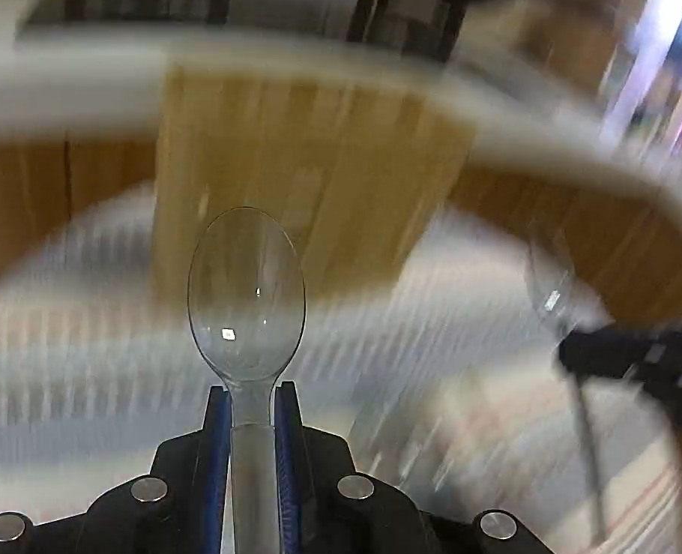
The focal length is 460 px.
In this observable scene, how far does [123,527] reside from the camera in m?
0.06

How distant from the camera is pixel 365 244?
0.30 meters

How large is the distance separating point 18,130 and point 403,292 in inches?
12.64

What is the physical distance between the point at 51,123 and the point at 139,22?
0.18 meters

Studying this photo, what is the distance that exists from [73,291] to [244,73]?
0.18 meters

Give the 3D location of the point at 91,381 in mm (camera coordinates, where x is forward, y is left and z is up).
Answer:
(228, 139, -60)

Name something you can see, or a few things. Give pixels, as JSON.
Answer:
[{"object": "clear spoon", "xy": [248, 293]}]

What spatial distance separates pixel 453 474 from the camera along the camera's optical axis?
0.870ft

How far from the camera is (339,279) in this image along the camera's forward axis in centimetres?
31.8

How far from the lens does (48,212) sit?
0.34m

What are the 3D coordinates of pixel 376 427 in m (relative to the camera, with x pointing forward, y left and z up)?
(0.272, -0.024, -0.092)

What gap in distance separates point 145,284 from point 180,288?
0.138ft

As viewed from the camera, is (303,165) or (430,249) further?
(430,249)

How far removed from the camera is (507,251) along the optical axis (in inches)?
18.45

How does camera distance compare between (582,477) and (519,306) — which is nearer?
(582,477)

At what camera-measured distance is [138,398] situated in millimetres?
232

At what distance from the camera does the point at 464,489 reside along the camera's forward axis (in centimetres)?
25.9

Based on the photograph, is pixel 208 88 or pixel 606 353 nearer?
pixel 606 353
